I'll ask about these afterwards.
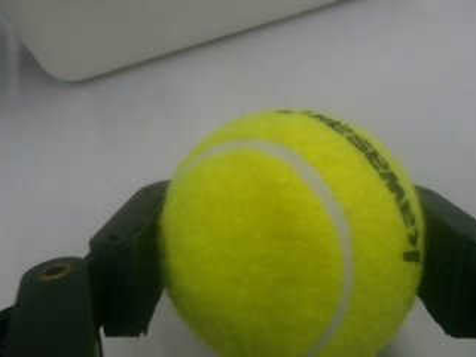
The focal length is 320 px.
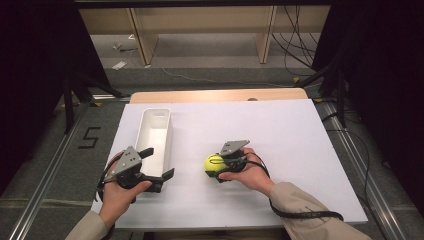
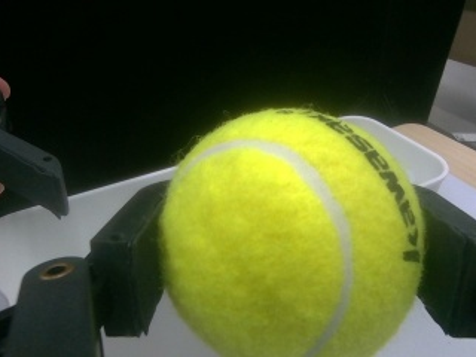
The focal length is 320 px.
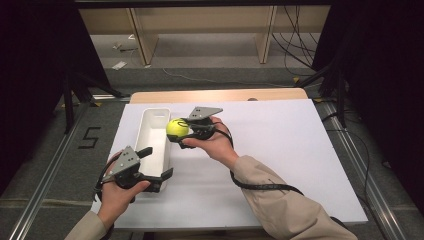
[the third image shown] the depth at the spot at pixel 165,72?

about 888 mm

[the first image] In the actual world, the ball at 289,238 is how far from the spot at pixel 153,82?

about 166 mm

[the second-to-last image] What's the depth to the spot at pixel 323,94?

about 1161 mm

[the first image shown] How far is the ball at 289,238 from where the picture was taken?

about 61 mm

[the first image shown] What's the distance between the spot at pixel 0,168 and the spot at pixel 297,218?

about 170 mm

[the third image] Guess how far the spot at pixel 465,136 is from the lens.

about 1653 mm

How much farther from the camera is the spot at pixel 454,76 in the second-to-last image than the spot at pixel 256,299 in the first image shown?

2221 mm

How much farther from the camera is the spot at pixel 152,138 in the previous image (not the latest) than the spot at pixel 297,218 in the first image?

921 mm

